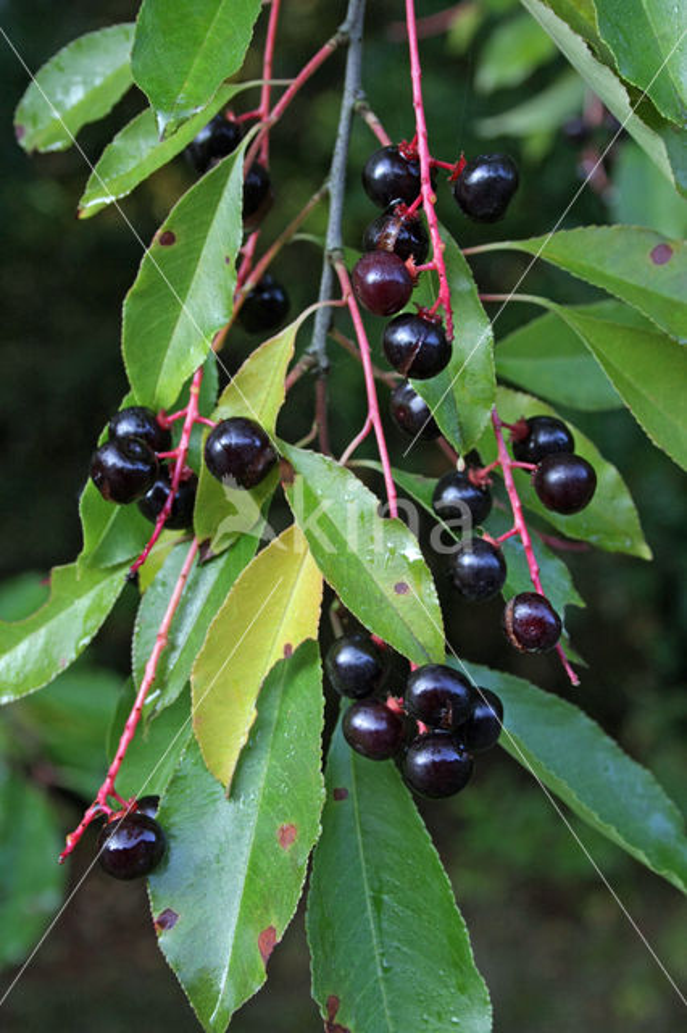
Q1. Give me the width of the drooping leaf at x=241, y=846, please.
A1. about 0.8 inches

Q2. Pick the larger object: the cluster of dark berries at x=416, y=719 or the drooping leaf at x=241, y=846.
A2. the drooping leaf

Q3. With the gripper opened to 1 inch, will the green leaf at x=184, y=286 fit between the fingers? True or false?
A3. true

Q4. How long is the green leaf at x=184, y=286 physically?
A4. about 1.6 inches

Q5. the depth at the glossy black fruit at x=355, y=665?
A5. about 7.7 inches

